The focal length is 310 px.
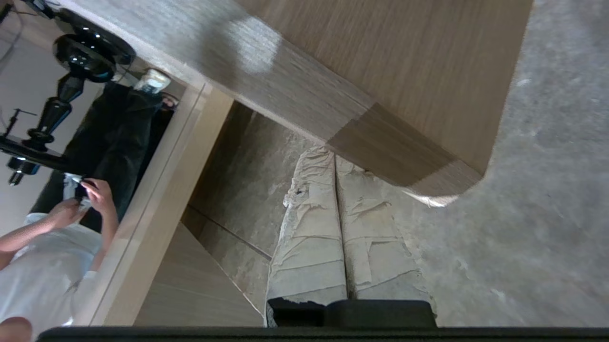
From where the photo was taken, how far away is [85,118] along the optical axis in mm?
1259

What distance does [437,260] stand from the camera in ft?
0.65

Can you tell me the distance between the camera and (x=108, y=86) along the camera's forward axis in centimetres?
123.7

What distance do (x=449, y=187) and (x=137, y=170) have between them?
1.34 m

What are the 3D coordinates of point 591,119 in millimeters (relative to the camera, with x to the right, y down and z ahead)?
(149, -27, 158)

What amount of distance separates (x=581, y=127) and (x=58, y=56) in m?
1.24

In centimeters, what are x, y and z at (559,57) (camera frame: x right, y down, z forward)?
(15.7, -7.1, 18.6)

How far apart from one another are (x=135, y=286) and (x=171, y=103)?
891mm

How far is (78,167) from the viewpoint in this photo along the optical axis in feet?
3.77

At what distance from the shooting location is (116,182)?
1194 millimetres

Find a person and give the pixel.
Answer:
[43,266]

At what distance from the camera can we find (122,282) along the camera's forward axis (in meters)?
0.47

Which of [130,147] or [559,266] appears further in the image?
[130,147]

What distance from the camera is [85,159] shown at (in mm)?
1194

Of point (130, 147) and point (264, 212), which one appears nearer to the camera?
point (264, 212)

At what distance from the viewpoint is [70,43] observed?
906mm

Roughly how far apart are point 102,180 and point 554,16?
4.418 ft

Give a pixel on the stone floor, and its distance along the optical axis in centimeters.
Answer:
(537, 204), 16.2 centimeters

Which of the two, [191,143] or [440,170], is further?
[191,143]
